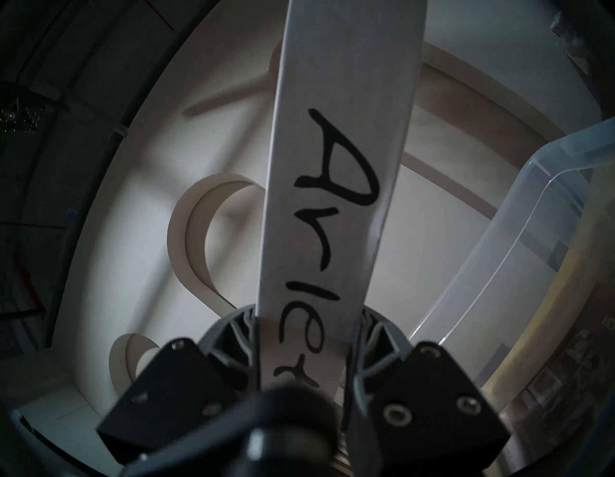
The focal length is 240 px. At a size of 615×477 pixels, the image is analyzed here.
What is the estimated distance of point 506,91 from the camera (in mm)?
1110

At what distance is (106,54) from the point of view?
2254mm

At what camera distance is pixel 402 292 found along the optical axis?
134.7 centimetres

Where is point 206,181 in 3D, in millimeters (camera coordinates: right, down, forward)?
(-642, -368, 1494)

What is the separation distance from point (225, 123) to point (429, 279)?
1.52m

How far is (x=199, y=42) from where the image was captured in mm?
1513

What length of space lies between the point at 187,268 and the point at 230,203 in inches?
21.54

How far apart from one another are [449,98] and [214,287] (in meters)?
2.02

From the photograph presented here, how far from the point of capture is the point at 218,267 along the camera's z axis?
63.38 inches

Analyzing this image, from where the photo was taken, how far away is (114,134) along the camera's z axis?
1576mm

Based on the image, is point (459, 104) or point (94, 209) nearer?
point (459, 104)

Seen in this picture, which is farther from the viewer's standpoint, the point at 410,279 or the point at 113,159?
the point at 113,159

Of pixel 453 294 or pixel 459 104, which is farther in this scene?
pixel 459 104

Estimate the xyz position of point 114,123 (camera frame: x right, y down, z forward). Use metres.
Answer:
(-1.457, -0.873, 1.534)

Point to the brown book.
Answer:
[549,383]

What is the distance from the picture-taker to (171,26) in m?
2.66

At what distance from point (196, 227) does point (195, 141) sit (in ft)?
1.95

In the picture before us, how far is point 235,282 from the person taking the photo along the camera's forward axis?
1.58m
